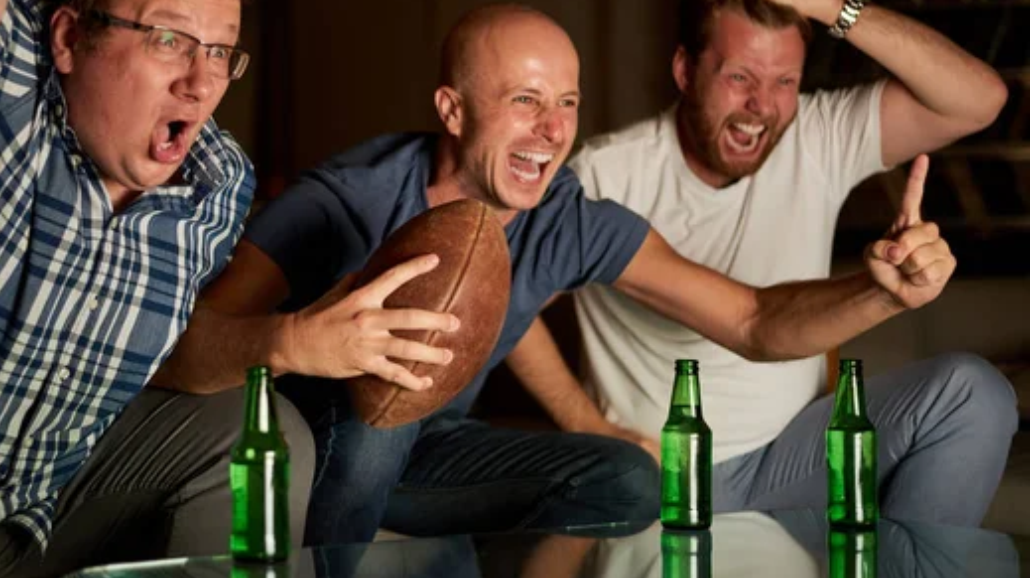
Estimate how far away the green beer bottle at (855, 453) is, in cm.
182.2
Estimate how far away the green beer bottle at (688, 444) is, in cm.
182.2
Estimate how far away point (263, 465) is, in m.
1.560
